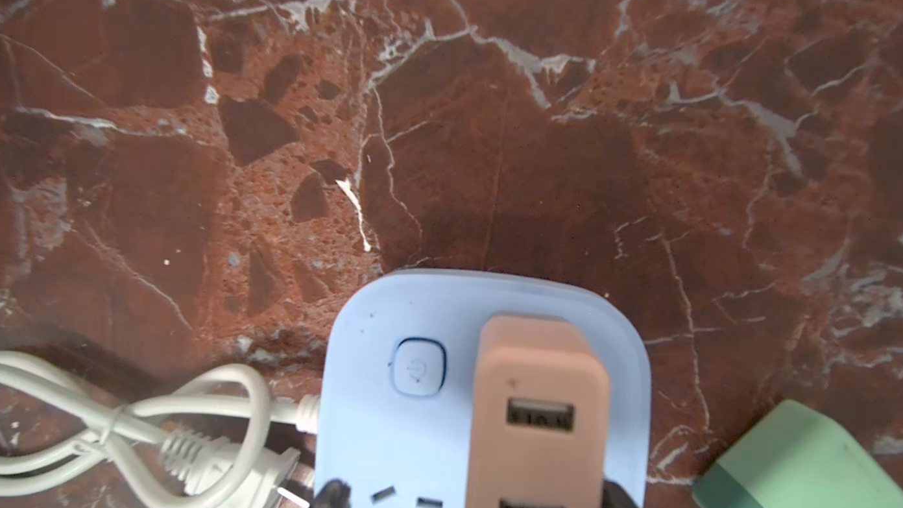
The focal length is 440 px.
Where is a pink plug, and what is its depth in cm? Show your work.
Location: (536, 444)
Opposite edges: (470, 441), (604, 452)
Apparent size = sqrt((604 - 470)^2 + (452 - 441)^2) = 134 px
Real size ≈ 2.5 cm
Depth = focal length * real size / apparent size = 440 * 2.5 / 134 = 8.2 cm
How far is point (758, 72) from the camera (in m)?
0.15
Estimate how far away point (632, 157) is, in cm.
15.5
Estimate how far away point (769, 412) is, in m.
0.15
